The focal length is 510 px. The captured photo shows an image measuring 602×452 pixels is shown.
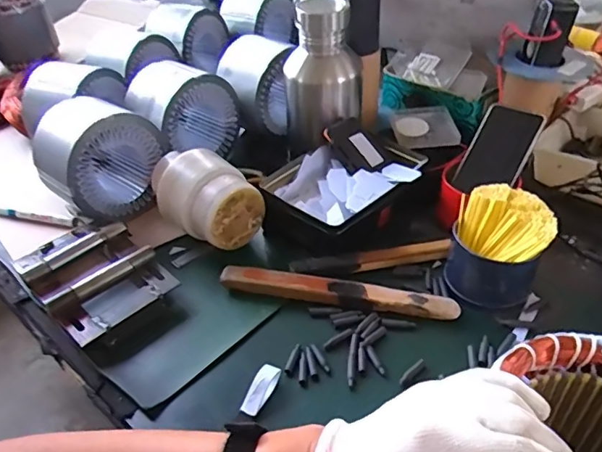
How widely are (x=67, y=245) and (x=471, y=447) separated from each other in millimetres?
562

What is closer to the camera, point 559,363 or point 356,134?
point 559,363

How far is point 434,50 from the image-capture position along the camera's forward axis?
965mm

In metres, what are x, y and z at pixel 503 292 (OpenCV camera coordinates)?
(0.231, 0.077, 0.585)

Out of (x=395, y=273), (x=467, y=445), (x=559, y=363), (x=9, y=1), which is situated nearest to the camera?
(x=467, y=445)

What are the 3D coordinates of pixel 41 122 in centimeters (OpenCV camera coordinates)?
(-36.4, -14.4, 72.8)

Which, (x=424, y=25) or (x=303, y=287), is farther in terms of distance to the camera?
(x=424, y=25)

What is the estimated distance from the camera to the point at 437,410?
10.97 inches

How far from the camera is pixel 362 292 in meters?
0.601

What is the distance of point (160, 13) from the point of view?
1.011 meters

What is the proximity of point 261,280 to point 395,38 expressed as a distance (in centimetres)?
58.2

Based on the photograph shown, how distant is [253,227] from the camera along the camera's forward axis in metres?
0.682

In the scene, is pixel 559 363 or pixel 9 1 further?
pixel 9 1

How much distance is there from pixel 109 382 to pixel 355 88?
555 mm

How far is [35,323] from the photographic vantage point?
62.7 cm

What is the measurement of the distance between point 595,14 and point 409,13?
657 mm

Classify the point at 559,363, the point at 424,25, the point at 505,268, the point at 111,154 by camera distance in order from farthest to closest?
1. the point at 424,25
2. the point at 111,154
3. the point at 505,268
4. the point at 559,363

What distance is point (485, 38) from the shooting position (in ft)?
2.842

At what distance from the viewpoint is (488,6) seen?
0.833 meters

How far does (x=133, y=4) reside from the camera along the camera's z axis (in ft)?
5.228

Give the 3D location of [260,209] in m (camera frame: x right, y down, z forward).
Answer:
(-0.054, -0.021, 0.680)

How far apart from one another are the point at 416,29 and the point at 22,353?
144.3cm

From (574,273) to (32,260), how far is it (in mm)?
700
